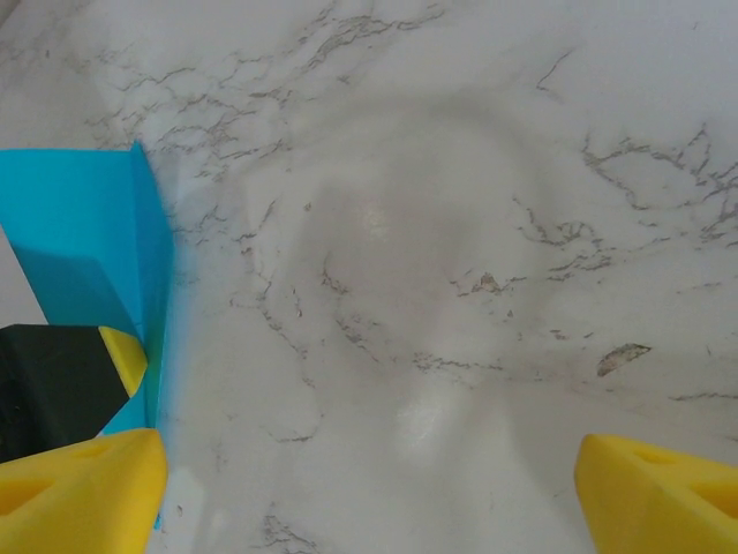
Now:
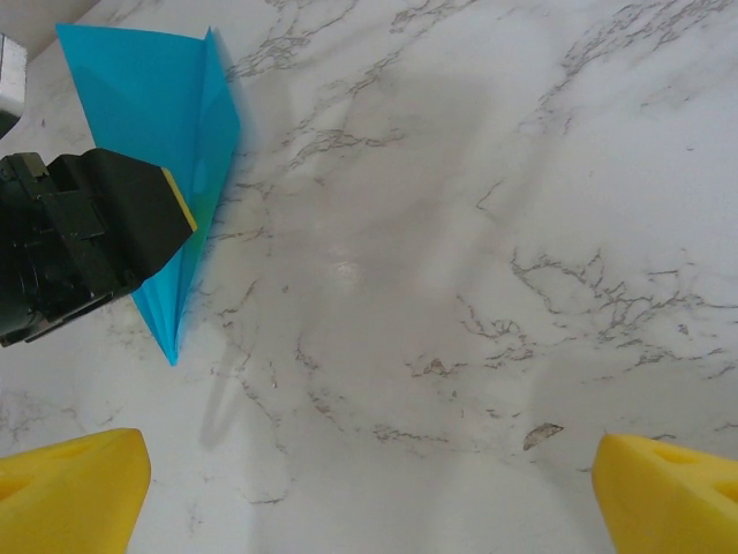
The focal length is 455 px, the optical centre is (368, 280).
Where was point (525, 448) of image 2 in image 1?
[600, 374]
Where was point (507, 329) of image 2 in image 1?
[578, 233]
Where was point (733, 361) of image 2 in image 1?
out of view
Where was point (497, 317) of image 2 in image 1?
[564, 220]
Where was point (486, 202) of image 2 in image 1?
[549, 80]
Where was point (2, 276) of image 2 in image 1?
moved
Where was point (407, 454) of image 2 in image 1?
[453, 384]
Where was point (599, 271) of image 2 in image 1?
[703, 152]
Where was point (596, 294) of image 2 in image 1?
[699, 182]
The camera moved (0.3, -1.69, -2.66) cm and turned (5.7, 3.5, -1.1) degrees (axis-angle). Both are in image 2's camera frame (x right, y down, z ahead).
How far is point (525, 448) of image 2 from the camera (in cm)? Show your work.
Match in image 1: (600, 374)
Lens distortion: small
Corrected for the turn = (600, 374) rotated by (-5.7, -3.5, 1.1) degrees = (569, 423)
Disparity in x = 569 - 525 = 44 px
Pixels from centre = 569 - 368 = 201 px
Depth = (focal length × move right - pixels from centre × move ahead) / disparity = (455 × 0.3 - 201 × (-2.66)) / 44 = (136.5 - (-534.66)) / 44 = 671.16 / 44 = 15.3 cm
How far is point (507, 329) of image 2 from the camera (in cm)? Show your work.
Match in image 1: (578, 233)
Lens distortion: small
Corrected for the turn = (578, 233) rotated by (-5.7, -3.5, 1.1) degrees = (545, 283)
Disparity in y = 283 - 329 = -46 px
Pixels from centre = 283 - 280 = 3 px
Depth = (focal length × move down - pixels from centre × move ahead) / disparity = (455 × (-1.69) - 3 × (-2.66)) / (-46) = (-768.95 - (-7.98)) / (-46) = -760.97 / (-46) = 16.5 cm
